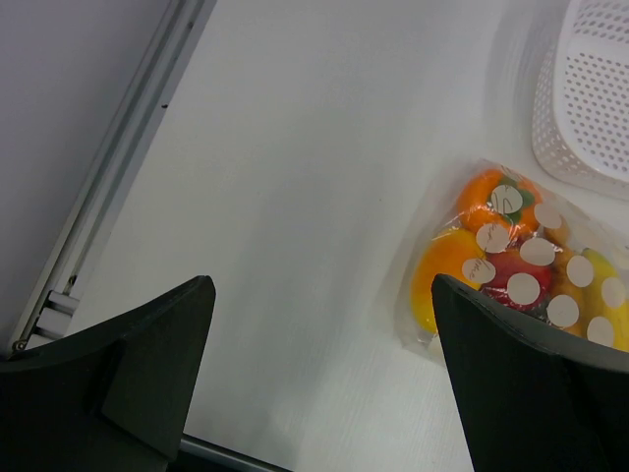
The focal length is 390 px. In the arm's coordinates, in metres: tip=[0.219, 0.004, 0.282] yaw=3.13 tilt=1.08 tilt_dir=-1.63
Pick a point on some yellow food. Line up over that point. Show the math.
Yellow food: at (455, 246)
Where the gripper would land: (304, 305)
Gap right in the image: about 0.149 m
Gap up in the image: about 0.057 m
Image right, in the arm's axes = (cos(yaw), sin(yaw)) = (cos(3.13), sin(3.13)) = (-1.000, 0.012)
Image up, in the arm's axes = (-sin(yaw), cos(yaw)) = (-0.012, -1.000)
Move = gap right * image right + gap up * image up = 0.149 * (-1.000, 0.012) + 0.057 * (-0.012, -1.000) = (-0.150, -0.055) m
Target = tip + move = (0.219, 0.004) + (-0.150, -0.055) = (0.069, -0.051) m
Length of the move = sqrt((-0.150)^2 + (-0.055)^2) = 0.160 m
Lined up already (within 0.02 m)? 0.160 >= 0.02, so no
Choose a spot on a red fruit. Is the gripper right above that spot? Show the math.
Red fruit: at (507, 263)
Where the gripper would land: (304, 305)
Gap right in the image: about 0.193 m
Gap up in the image: about 0.037 m
Image right, in the arm's axes = (cos(yaw), sin(yaw)) = (cos(3.13), sin(3.13)) = (-1.000, 0.012)
Image up, in the arm's axes = (-sin(yaw), cos(yaw)) = (-0.012, -1.000)
Move = gap right * image right + gap up * image up = 0.193 * (-1.000, 0.012) + 0.037 * (-0.012, -1.000) = (-0.193, -0.035) m
Target = tip + move = (0.219, 0.004) + (-0.193, -0.035) = (0.026, -0.031) m
Length of the move = sqrt((-0.193)^2 + (-0.035)^2) = 0.196 m
Lined up (within 0.02 m)? 0.196 >= 0.02, so no
